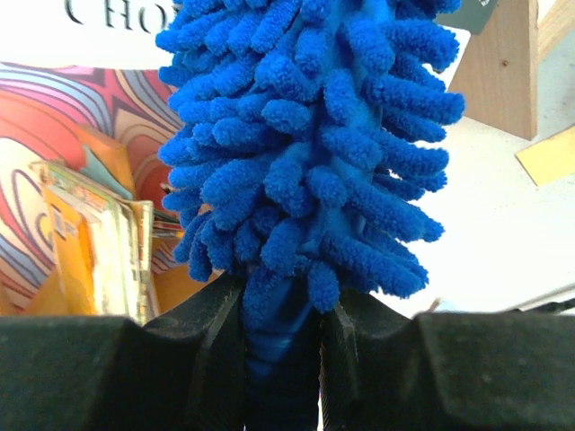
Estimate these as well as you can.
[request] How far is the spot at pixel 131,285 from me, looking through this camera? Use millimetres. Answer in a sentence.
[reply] The spot at pixel 131,285 sits 339 mm from the camera.
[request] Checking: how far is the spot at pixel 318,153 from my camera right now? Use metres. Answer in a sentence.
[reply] The spot at pixel 318,153 is at a depth of 0.094 m.
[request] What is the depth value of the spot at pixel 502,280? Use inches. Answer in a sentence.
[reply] From the lens, the spot at pixel 502,280 is about 14.9 in away.
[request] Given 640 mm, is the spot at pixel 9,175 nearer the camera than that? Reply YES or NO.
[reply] YES
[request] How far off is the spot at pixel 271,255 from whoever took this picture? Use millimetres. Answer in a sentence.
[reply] The z-distance from the camera to the spot at pixel 271,255 is 92 mm.
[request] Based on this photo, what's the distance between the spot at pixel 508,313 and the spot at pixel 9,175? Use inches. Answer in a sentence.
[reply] The estimated distance from the spot at pixel 9,175 to the spot at pixel 508,313 is 23.2 in.
